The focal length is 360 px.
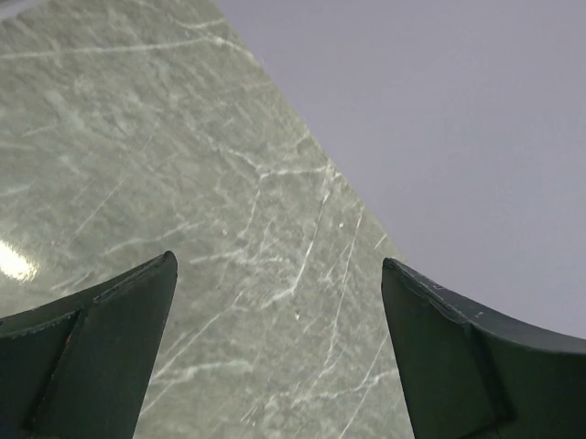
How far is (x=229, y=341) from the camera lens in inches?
18.29

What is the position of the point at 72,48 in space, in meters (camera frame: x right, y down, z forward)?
(-0.244, -0.194, 0.395)

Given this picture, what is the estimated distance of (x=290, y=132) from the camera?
61.9 cm

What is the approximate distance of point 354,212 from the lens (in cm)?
70.4

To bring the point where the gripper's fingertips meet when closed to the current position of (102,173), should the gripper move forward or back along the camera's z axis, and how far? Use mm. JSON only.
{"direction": "forward", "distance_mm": 244}

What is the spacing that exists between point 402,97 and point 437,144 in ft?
0.315

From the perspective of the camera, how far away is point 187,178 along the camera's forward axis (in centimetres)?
46.5

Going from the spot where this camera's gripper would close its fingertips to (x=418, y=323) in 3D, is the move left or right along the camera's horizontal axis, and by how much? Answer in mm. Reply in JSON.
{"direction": "right", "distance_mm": 43}

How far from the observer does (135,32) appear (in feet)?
1.476

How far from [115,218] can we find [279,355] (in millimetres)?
291

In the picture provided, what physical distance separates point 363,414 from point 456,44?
0.592m

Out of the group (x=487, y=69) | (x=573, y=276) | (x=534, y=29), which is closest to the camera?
(x=534, y=29)

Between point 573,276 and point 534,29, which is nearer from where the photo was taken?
point 534,29

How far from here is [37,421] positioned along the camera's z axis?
0.073 meters

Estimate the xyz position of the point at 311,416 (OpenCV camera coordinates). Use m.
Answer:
(0.030, 0.294, 0.537)

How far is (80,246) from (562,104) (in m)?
0.595

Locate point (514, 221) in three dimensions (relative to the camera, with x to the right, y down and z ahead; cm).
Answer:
(38.1, 0.0, 60.9)

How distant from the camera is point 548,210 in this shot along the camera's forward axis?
0.566 metres

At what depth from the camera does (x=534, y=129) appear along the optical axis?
487 mm

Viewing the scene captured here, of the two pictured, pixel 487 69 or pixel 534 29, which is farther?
pixel 487 69

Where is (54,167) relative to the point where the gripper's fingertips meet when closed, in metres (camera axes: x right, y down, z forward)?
(-0.237, -0.073, 0.213)

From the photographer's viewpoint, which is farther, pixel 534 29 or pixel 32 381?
pixel 534 29

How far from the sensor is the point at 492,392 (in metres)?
0.067

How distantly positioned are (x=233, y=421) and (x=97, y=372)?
0.415 metres

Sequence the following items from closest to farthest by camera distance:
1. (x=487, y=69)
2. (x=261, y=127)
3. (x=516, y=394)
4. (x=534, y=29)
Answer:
(x=516, y=394) → (x=534, y=29) → (x=487, y=69) → (x=261, y=127)

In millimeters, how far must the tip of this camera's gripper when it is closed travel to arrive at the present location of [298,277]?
427

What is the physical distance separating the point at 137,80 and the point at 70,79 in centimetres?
7.7
